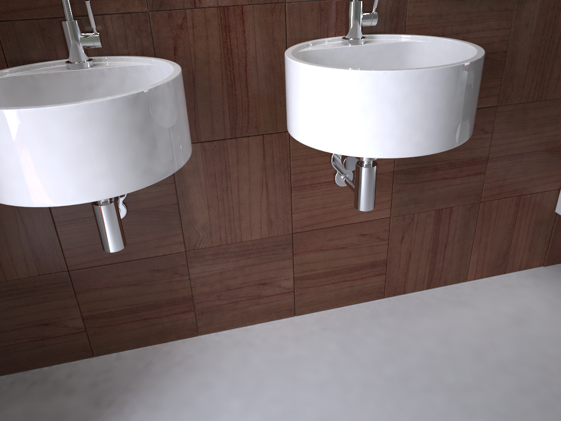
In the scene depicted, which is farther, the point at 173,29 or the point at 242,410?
the point at 242,410

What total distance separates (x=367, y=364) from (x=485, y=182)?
680 millimetres

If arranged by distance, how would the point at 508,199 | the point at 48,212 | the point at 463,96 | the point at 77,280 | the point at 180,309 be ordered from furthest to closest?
the point at 508,199
the point at 180,309
the point at 77,280
the point at 48,212
the point at 463,96

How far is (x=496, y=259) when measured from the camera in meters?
1.71

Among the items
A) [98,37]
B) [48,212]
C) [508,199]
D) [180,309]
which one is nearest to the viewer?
[98,37]

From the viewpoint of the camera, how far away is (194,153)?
4.12 ft

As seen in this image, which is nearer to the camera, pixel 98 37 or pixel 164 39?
pixel 98 37

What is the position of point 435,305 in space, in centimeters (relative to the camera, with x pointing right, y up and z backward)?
(52, -32, -162)

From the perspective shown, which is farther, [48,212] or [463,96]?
[48,212]

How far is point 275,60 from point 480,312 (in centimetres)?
104

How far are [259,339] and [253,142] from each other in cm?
62

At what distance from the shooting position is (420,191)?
1.49 metres

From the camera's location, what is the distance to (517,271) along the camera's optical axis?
1.76 meters

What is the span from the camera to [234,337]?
1.52m

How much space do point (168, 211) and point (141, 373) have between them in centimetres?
49

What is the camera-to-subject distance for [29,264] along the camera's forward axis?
128 cm

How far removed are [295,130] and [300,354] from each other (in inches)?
28.7

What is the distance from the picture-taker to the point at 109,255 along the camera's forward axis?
1325 millimetres

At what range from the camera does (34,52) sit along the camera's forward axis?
1061 millimetres

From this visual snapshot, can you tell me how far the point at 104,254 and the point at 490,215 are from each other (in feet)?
3.97

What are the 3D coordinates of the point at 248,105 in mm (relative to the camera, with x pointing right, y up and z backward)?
(-82, 267, -1236)

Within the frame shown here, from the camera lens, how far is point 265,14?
115 centimetres

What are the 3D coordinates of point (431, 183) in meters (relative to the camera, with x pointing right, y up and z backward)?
(0.46, 0.08, -1.49)
